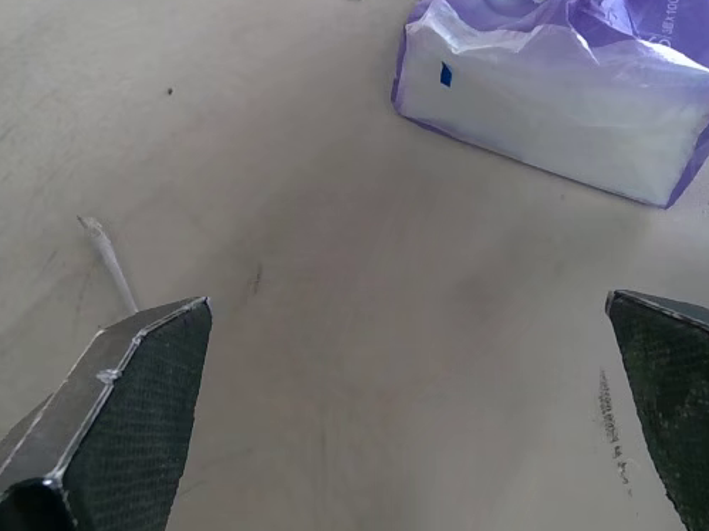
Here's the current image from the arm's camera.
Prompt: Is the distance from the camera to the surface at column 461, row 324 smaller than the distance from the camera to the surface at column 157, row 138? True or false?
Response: true

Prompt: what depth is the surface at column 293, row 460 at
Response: approx. 12.8 cm

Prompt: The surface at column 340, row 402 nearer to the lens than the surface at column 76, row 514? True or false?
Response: false

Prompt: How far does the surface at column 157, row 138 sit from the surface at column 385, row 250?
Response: approx. 9.2 cm

